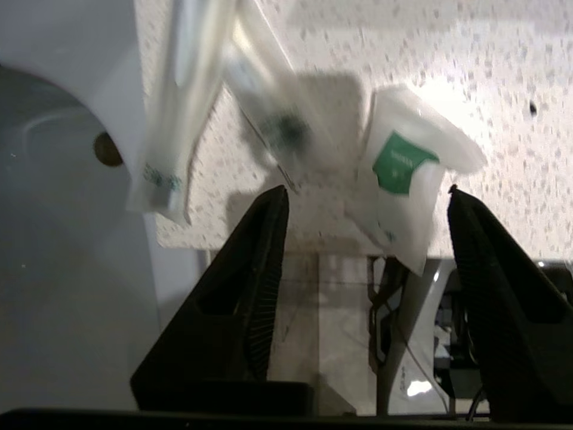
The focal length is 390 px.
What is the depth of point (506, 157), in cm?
21.8
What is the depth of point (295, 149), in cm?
21.4
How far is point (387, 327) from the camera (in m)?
0.992
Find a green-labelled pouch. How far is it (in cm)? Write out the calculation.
Pixel: (402, 180)
Endpoints: (388, 192), (416, 145)
Size in pixels = √((416 − 388)² + (192 − 145)²) = 55 px
Real size ≈ 2.7 cm
Distance from the camera = focal length × real size / size in pixels = 390 × 2.7 / 55 = 19.1 cm
